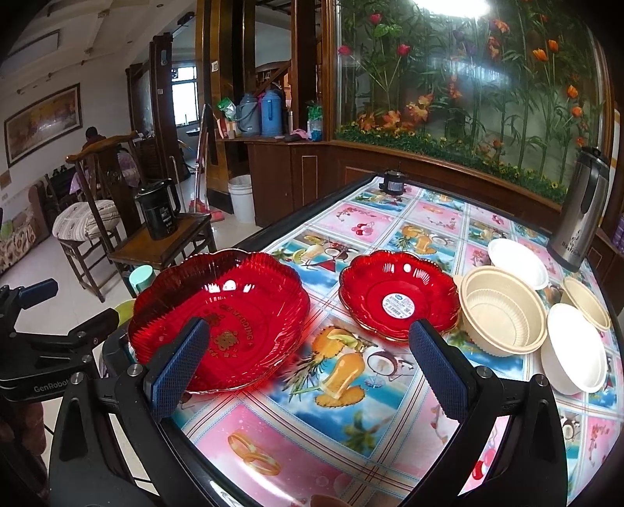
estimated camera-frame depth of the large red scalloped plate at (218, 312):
28 cm.
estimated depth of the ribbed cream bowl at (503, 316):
25 cm.
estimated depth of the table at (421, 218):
49 cm.
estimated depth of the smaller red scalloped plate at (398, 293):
31 cm.
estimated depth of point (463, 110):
92 cm.
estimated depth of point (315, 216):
49 cm.
